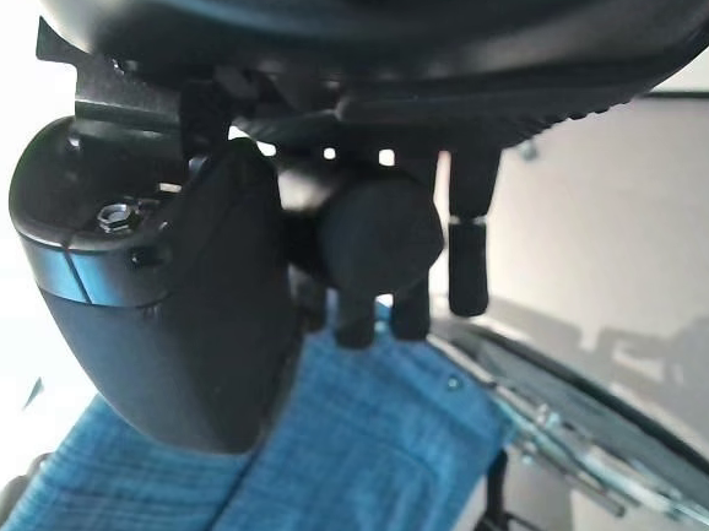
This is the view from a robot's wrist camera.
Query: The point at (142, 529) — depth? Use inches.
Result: The point at (142, 529) sits about 7.5 inches away.
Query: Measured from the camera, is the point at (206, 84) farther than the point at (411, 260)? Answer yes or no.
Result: no
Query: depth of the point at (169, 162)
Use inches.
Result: 2.4 inches or so.
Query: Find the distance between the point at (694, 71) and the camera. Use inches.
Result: About 32.4 inches from the camera.
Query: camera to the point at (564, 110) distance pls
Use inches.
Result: It's 2.4 inches away.
